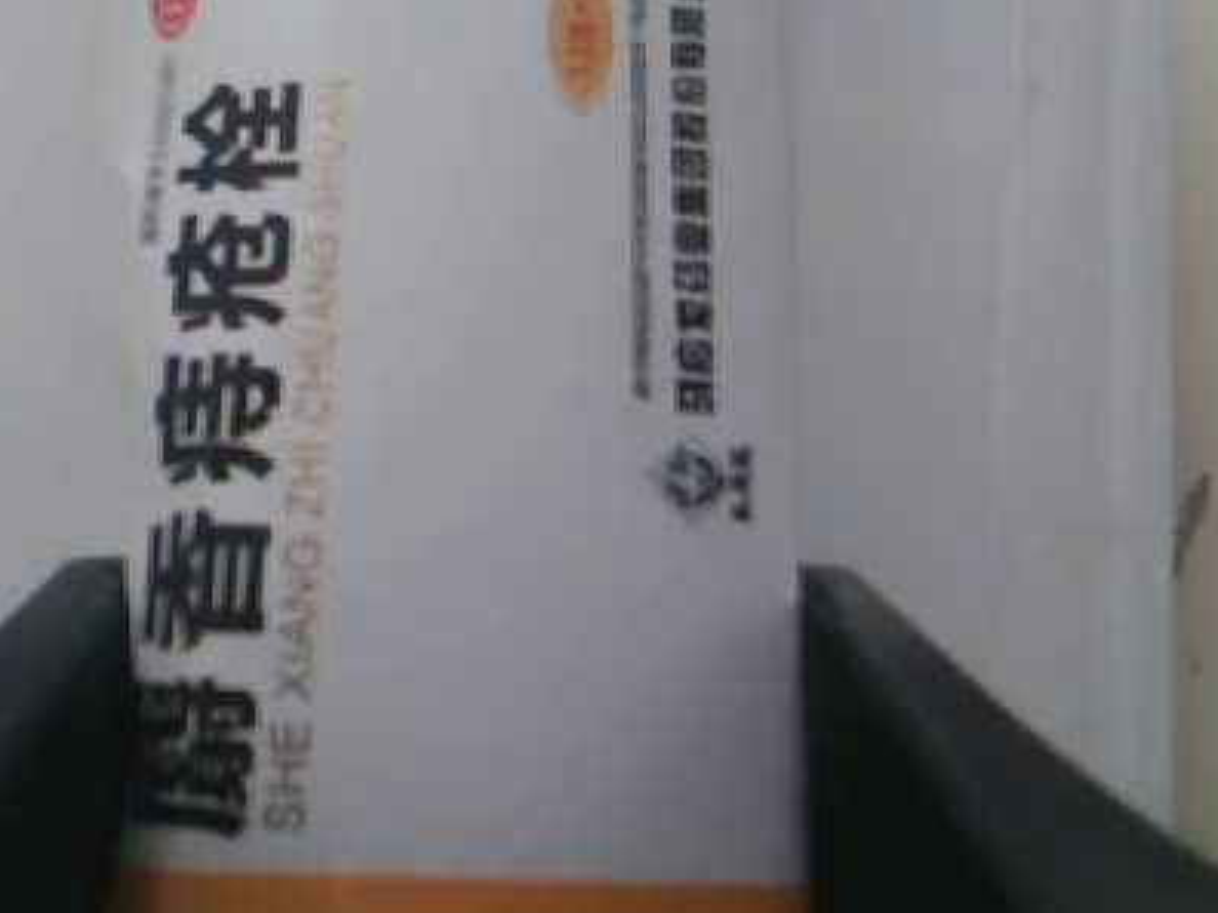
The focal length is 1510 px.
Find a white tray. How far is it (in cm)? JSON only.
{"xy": [988, 63], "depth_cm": 21.9}
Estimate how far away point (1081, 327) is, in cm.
19.6
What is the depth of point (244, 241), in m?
0.11
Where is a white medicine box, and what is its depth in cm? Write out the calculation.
Position in the image: (465, 434)
Edges: (133, 473), (792, 473)
Size in pixels = 792 − 133 = 659 px
Actual size ≈ 4.8 cm
Distance = focal length × actual size / size in pixels = 1510 × 4.8 / 659 = 11.0 cm
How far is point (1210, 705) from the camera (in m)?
0.18
